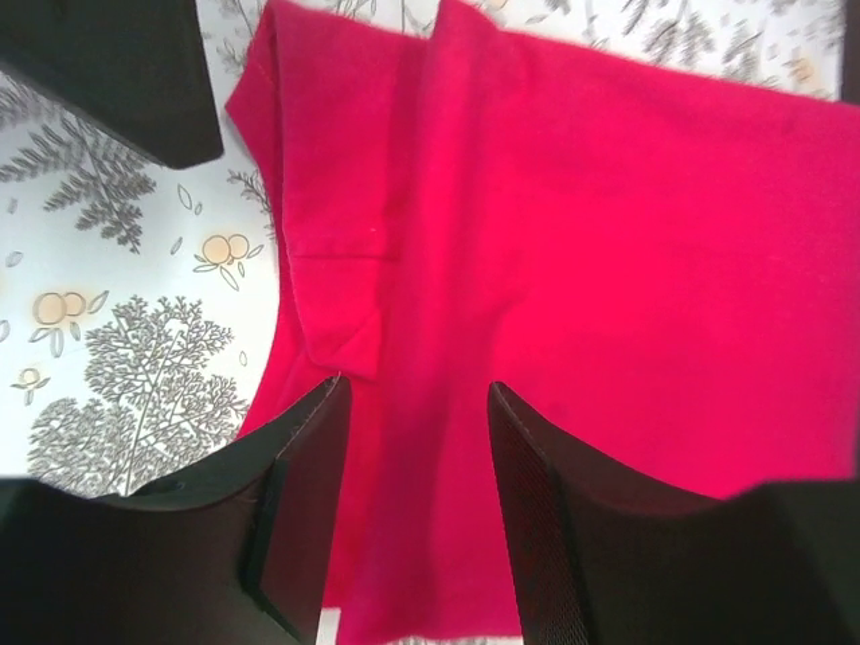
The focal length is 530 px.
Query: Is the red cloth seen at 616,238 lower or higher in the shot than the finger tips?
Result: higher
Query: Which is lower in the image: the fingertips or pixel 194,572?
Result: pixel 194,572
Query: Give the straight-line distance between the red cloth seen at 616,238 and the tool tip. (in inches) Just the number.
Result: 4.1
